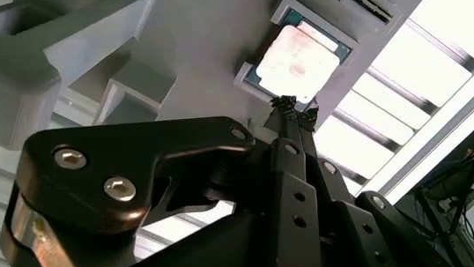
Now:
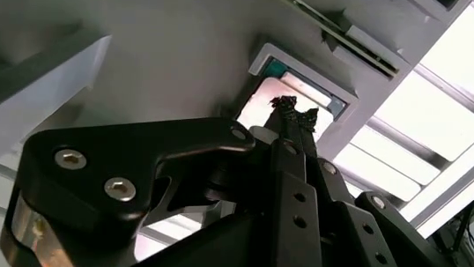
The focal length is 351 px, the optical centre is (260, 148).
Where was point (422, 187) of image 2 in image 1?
[415, 131]
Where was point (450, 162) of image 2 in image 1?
[439, 108]
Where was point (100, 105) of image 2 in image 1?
[143, 53]
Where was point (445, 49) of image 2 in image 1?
[432, 5]
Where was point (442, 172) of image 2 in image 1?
[432, 117]
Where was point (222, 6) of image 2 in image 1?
out of view
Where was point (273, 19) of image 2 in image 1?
out of view
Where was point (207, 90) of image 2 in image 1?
[234, 40]
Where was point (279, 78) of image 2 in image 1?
[296, 26]
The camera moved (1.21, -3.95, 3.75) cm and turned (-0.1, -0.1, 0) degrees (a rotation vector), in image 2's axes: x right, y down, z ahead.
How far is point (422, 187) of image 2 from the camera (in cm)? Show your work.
In image 1: (415, 131)
Lens distortion: small
Corrected for the turn = (415, 131) rotated by (0.1, 0.1, 0) degrees = (416, 130)
Shift in y = 130 - 187 = -57 px
Pixels from centre = 130 - 148 = -18 px
Depth = (focal length * move down - pixels from centre * move ahead) / shift = (351 * (-3.95) - (-18) * 3.75) / (-57) = (-1386.45 - (-67.5)) / (-57) = -1318.95 / (-57) = 23.1 cm
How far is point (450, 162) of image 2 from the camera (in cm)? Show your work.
In image 1: (439, 108)
Lens distortion: small
Corrected for the turn = (439, 108) rotated by (0.1, 0.1, 0) degrees = (440, 107)
Shift in y = 107 - 162 = -55 px
Pixels from centre = 107 - 148 = -41 px
Depth = (focal length * move down - pixels from centre * move ahead) / shift = (351 * (-3.95) - (-41) * 3.75) / (-55) = (-1386.45 - (-153.75)) / (-55) = -1232.7 / (-55) = 22.4 cm
